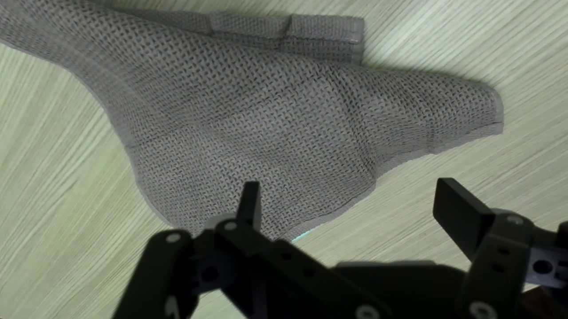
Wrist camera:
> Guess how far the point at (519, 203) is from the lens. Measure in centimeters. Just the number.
33.3
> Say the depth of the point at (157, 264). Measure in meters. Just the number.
0.093
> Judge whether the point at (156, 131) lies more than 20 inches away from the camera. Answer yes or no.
no
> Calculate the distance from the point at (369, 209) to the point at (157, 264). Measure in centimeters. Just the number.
29.3
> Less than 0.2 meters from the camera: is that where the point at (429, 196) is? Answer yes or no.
no
